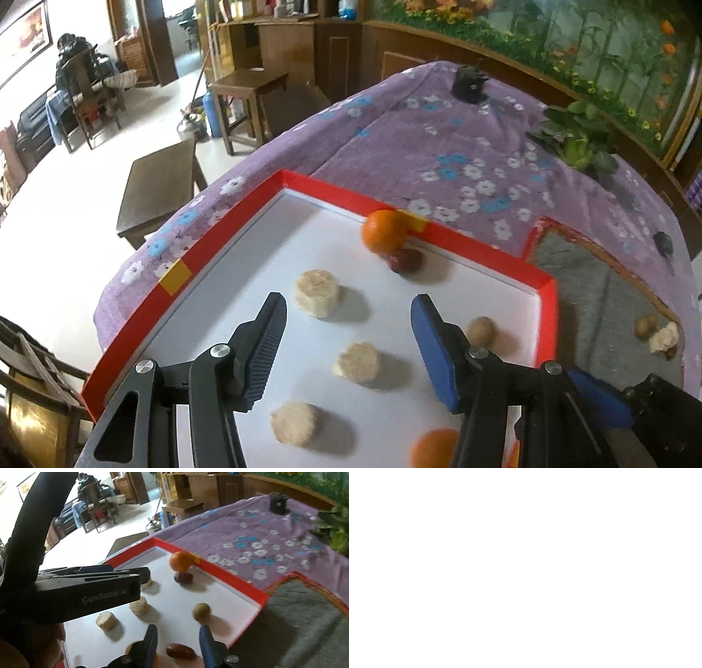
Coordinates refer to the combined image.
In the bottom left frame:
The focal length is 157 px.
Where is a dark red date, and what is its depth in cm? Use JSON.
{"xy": [181, 651], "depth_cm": 15.3}
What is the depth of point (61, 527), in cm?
308.6
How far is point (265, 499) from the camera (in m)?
0.449
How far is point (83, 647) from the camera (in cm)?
18.5
